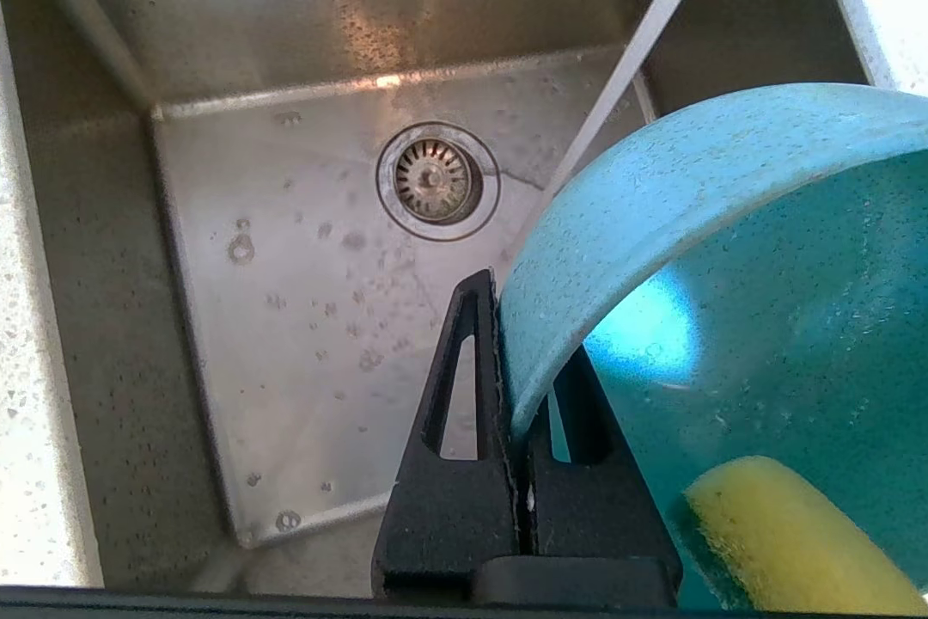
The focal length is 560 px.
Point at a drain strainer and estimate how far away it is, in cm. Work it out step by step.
Location: (436, 164)
Edges: (377, 181), (498, 181)
Apparent size = 498 - 377 = 121 px
Actual size ≈ 11.6 cm
Distance = focal length · actual size / apparent size = 560 · 11.6 / 121 = 53.7 cm
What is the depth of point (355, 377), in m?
0.48
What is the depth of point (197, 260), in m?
0.48
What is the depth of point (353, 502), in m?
0.46
